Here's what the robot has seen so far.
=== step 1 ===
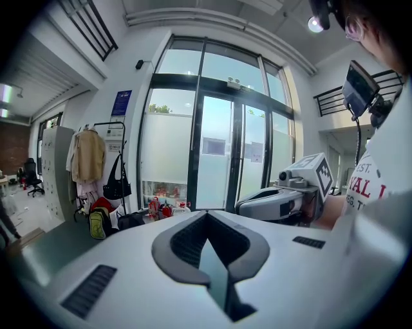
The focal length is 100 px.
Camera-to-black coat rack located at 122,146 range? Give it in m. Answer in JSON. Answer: {"answer_m": 1.05}
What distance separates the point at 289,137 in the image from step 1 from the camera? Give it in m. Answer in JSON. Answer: {"answer_m": 2.12}
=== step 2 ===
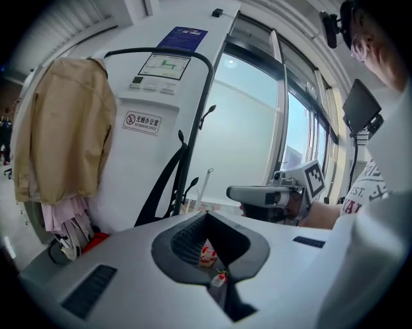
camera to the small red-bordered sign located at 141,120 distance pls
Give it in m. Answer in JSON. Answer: {"answer_m": 0.51}
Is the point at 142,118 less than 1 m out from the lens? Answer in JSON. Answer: {"answer": true}
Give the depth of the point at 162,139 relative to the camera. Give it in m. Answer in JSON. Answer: {"answer_m": 0.54}
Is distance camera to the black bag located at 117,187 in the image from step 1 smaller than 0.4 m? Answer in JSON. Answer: {"answer": false}
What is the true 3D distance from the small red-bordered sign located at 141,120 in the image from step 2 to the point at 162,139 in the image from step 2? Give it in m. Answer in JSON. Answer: {"answer_m": 0.19}
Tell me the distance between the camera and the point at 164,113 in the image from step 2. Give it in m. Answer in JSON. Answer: {"answer_m": 0.53}
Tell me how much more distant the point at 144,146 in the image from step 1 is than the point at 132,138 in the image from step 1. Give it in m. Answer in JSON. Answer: {"answer_m": 0.30}
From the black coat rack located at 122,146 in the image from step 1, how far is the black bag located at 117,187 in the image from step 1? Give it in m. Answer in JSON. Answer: {"answer_m": 0.55}
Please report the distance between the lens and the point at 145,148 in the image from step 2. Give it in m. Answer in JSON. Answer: {"answer_m": 0.53}
